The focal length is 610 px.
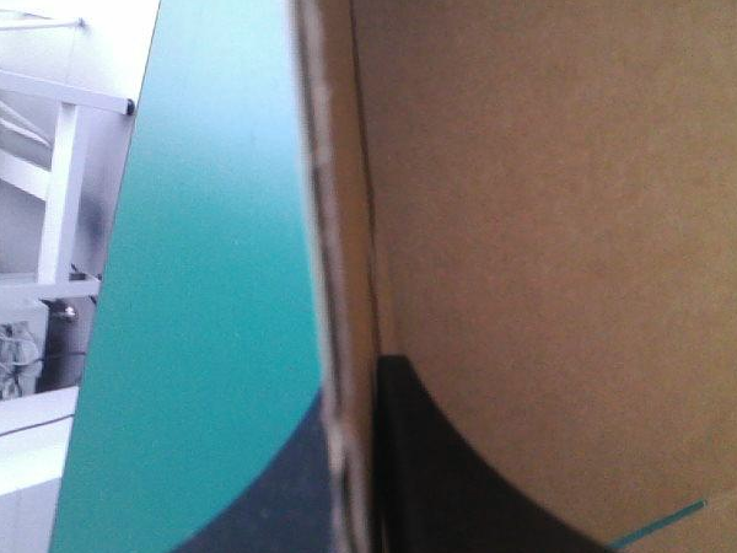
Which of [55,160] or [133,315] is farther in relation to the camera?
[55,160]

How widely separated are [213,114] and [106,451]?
0.31 meters

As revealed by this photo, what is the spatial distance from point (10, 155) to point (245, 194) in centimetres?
209.2

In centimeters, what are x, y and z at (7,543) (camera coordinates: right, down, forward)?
(-79.3, 58.7, 137.5)

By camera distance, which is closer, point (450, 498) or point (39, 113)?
point (450, 498)

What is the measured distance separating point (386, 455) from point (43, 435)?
1721 millimetres

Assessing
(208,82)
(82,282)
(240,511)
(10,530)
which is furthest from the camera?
(82,282)

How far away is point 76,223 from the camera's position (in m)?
1.94

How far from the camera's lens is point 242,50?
1.353ft

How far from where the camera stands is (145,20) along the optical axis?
5.582 feet

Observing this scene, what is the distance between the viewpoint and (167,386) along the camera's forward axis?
1.588ft

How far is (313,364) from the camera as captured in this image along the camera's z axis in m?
0.40

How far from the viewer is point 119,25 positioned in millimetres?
1775

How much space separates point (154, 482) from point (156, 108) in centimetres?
29.9

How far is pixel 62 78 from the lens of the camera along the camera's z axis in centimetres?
197.4

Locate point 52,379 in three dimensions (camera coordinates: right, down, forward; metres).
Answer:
(-1.001, 0.323, 1.955)

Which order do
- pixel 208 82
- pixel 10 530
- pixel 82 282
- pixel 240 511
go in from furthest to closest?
pixel 82 282 > pixel 10 530 > pixel 208 82 > pixel 240 511

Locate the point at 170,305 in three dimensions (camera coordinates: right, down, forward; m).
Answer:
(-0.155, 0.022, 0.476)

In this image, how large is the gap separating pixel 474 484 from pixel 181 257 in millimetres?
422

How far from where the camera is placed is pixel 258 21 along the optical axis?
1.320ft

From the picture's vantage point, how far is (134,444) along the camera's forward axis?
20.25 inches

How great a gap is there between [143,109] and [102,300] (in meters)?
0.17

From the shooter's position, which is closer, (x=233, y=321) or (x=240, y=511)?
(x=240, y=511)
